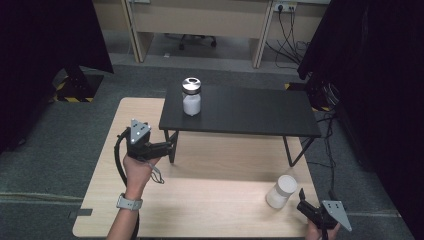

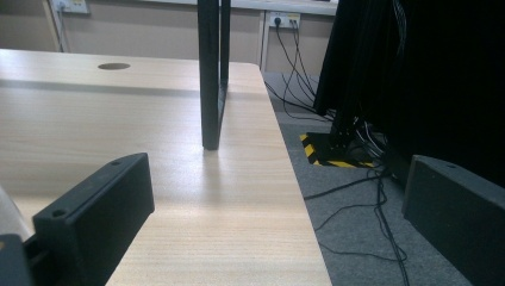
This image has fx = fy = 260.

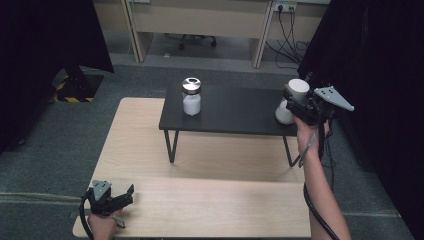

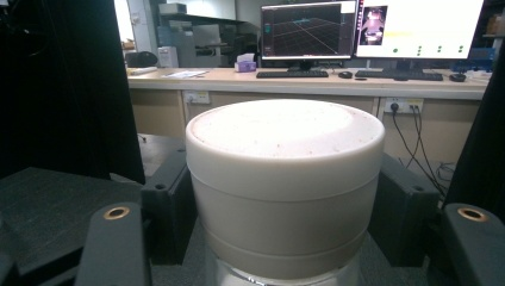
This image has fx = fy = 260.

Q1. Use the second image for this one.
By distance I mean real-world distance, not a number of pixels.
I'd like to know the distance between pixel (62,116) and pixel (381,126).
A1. Roughly 4.4 ft in a straight line.

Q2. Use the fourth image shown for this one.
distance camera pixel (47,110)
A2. 4.4 ft or so.

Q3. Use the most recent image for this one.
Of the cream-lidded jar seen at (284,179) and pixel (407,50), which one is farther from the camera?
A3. The farther one is pixel (407,50).

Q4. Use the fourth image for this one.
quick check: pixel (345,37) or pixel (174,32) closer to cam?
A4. Pixel (345,37) is closest.

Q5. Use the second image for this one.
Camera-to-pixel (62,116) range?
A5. Approximately 0.9 ft.

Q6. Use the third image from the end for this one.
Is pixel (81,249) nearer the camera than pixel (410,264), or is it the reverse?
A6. Pixel (81,249), by the look of it.

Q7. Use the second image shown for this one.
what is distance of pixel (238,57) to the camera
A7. 5.2 ft, roughly.

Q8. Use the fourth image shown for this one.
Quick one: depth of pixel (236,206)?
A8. The depth is 0.2 ft.

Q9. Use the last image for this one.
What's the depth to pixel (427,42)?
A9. Around 4.6 ft.

